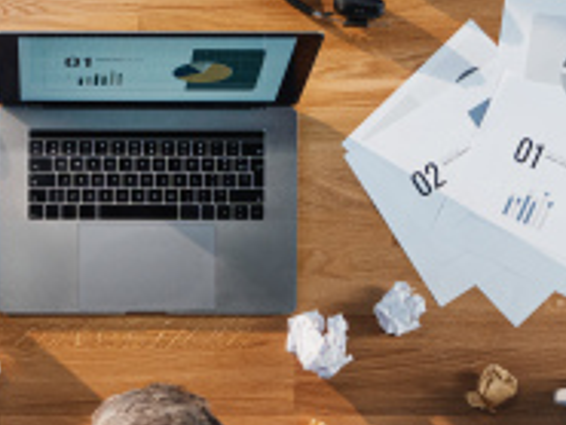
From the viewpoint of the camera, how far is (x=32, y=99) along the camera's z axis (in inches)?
53.2

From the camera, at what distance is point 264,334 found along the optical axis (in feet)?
4.61

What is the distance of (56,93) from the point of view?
1334 millimetres

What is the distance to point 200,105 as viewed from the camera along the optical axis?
54.1 inches

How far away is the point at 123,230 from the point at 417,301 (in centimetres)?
42

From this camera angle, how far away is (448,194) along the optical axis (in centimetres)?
146

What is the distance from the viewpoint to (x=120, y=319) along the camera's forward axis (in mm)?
1379

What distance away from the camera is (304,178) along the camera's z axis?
1.44 metres

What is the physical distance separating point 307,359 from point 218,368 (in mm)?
135

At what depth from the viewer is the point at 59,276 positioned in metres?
1.36

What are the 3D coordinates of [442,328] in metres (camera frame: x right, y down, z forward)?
(0.23, 0.17, 1.44)

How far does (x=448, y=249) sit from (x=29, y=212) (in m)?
0.60

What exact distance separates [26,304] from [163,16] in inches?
18.3

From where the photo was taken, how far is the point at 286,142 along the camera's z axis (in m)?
1.40

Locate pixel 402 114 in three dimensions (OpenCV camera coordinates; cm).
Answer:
(17, -14, 147)

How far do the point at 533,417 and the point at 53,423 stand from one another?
693 mm

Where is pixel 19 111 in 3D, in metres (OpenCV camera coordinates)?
(-0.37, -0.14, 1.37)

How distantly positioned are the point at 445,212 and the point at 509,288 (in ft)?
0.47
